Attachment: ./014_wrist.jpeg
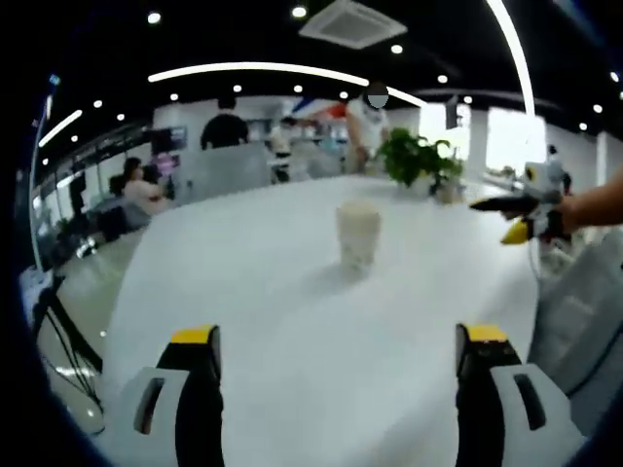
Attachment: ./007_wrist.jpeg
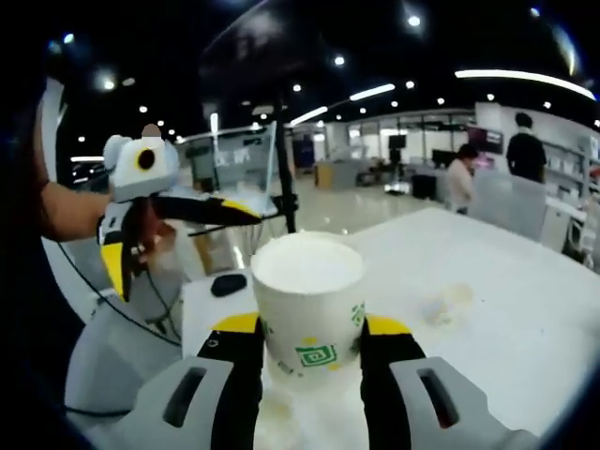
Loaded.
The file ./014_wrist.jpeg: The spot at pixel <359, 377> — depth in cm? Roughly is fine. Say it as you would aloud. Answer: Eighteen centimetres.
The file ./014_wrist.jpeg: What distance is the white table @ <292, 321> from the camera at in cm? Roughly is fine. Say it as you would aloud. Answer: Twenty-five centimetres.
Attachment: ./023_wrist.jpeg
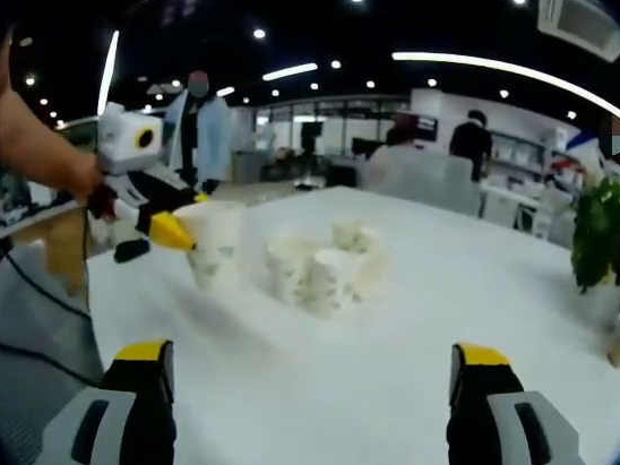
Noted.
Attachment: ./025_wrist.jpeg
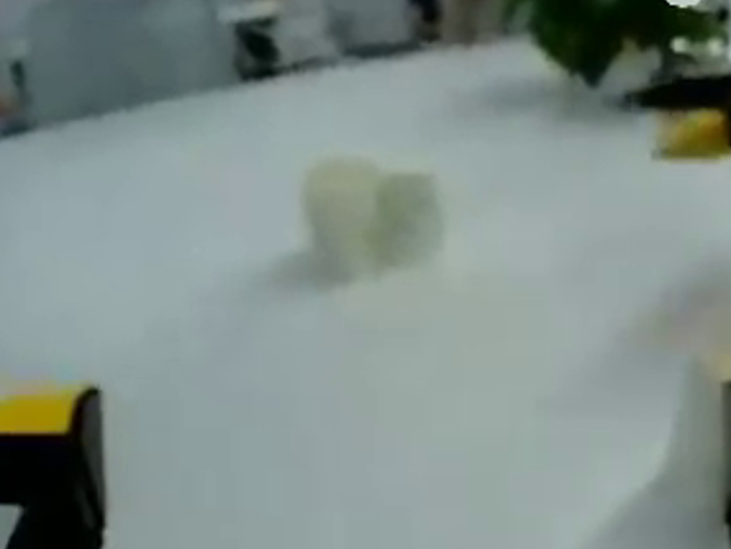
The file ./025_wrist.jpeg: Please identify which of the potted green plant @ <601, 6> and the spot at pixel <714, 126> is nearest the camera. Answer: The spot at pixel <714, 126>.
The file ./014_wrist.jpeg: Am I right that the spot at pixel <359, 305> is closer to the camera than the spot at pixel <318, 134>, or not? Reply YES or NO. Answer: YES.
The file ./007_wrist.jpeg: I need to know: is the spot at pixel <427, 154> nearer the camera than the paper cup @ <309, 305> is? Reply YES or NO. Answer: NO.
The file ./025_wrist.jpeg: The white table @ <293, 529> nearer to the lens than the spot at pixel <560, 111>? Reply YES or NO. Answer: YES.
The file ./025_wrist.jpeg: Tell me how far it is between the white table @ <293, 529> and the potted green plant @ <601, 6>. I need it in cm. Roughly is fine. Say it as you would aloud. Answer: Seventy-six centimetres.
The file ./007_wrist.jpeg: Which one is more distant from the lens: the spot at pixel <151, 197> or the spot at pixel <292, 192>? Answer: The spot at pixel <292, 192>.
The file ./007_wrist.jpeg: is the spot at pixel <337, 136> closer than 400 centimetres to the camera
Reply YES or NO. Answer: NO.
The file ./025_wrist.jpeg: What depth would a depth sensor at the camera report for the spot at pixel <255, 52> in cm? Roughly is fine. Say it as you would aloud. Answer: Two hundred seventy centimetres.
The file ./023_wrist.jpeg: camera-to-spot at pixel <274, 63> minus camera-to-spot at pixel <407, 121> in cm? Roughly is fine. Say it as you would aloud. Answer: One hundred twenty-six centimetres.
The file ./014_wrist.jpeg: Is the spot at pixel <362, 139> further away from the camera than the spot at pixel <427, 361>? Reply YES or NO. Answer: YES.
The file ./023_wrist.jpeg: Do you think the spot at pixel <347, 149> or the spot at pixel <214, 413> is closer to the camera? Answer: The spot at pixel <214, 413>.
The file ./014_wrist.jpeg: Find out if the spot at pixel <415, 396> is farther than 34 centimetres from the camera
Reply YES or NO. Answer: NO.
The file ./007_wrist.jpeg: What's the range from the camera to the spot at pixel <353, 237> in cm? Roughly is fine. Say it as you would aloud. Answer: Seventy centimetres.
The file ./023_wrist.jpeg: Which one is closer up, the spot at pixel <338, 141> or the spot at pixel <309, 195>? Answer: The spot at pixel <309, 195>.
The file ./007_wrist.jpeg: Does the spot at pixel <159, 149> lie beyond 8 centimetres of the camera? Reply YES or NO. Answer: YES.
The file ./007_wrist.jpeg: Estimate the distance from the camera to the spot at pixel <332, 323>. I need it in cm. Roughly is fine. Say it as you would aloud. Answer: Seven centimetres.
